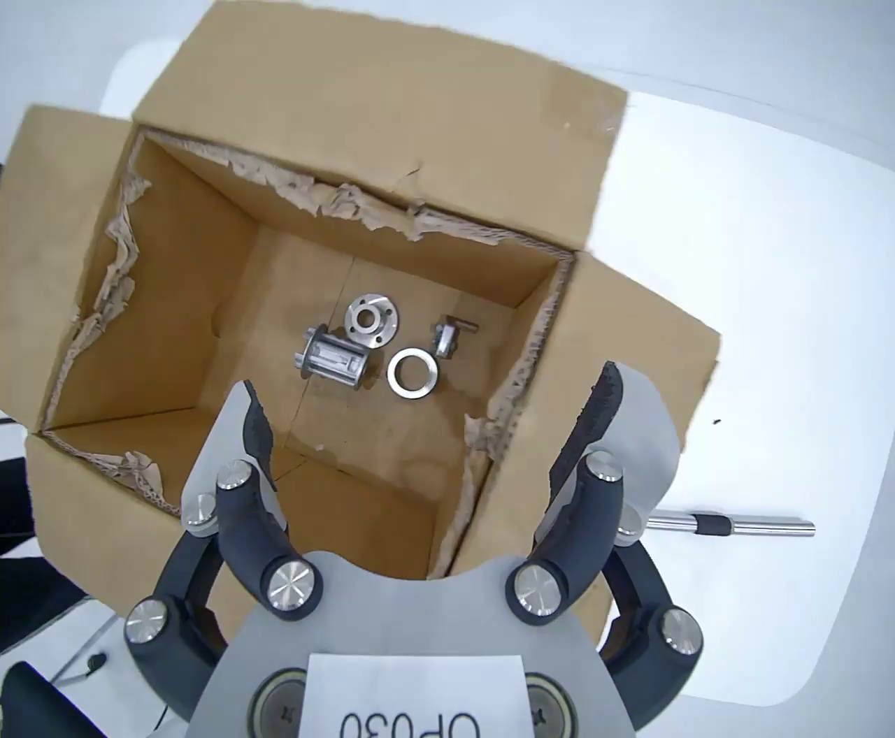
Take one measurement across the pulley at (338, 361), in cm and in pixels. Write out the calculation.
Real size ≈ 5.9 cm
Opposite edges: (304, 348), (364, 372)
Size in the image = √((364 − 304)² + (372 − 348)²) = 65 px
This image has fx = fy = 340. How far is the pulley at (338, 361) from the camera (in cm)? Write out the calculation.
Depth = focal length × real size / size in the image = 340 × 5.9 / 65 = 30.9 cm
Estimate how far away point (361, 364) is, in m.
0.311
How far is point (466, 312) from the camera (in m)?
0.334
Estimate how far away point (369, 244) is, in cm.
28.5
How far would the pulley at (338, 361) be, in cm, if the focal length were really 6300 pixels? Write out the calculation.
Depth = focal length × real size / size in the image = 6300 × 5.9 / 65 = 571.8 cm
